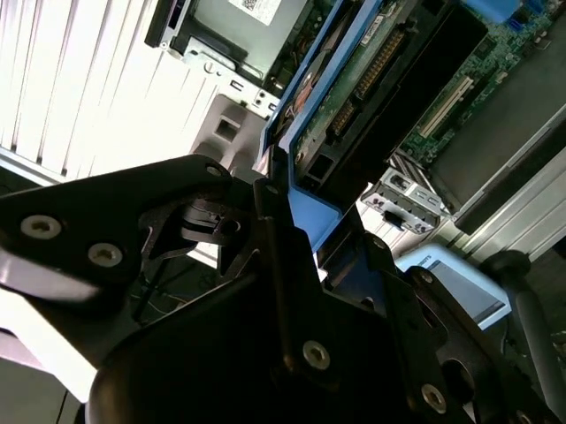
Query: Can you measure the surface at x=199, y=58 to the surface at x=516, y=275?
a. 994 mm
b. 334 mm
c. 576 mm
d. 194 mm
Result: c. 576 mm
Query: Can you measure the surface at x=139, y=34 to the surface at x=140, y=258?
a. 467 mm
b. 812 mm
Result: a. 467 mm
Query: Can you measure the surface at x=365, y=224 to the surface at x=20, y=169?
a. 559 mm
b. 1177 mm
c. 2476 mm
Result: a. 559 mm
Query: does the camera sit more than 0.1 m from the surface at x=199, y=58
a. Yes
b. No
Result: a. Yes
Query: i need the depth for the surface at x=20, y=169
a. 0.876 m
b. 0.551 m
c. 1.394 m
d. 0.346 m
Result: b. 0.551 m
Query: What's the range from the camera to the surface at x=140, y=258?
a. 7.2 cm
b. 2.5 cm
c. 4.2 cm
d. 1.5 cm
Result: a. 7.2 cm
